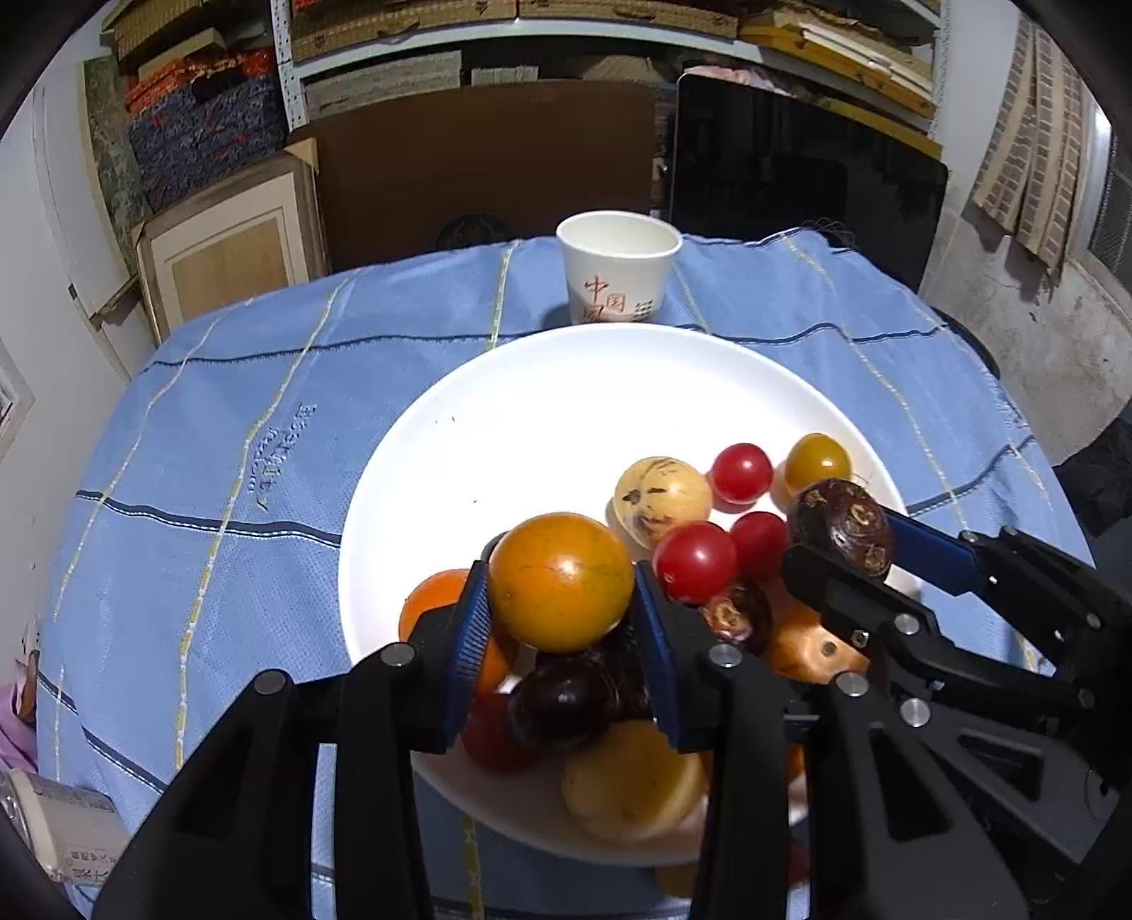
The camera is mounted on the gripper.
- Picture a shutter sliding down over the image from the top. Which gets covered first: the paper cup or the red tomato seen at (693, 560)?
1: the paper cup 2: the red tomato
- 1: the paper cup
- If the camera's view of one object were obstructed by the other after lining them up, which would be doing the obstructing, the red tomato seen at (693, 560) or the paper cup?
1: the paper cup 2: the red tomato
- 2: the red tomato
